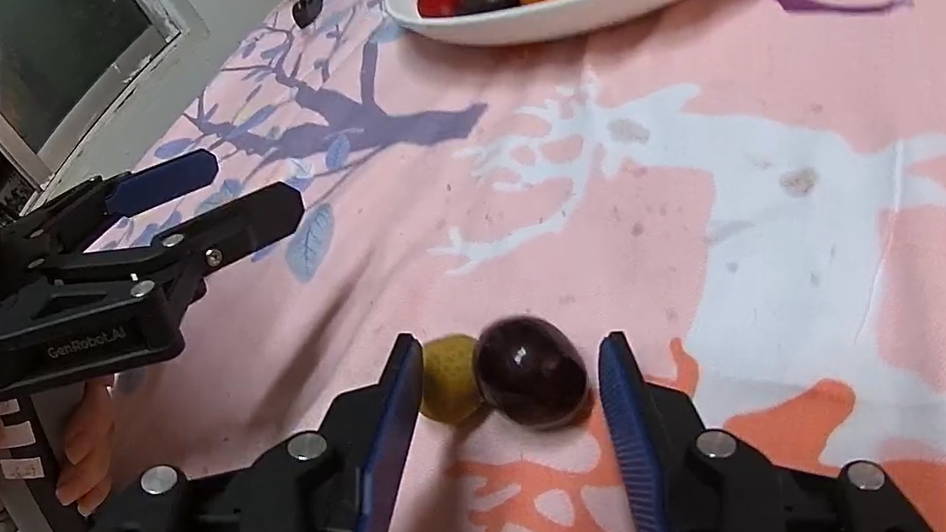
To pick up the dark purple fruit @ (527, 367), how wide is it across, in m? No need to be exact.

Roughly 0.03 metres

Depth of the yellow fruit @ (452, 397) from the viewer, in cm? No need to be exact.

Roughly 13 centimetres

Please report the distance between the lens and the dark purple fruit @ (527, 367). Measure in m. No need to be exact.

Roughly 0.12 metres

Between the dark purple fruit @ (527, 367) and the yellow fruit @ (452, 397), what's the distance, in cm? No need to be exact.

Roughly 3 centimetres

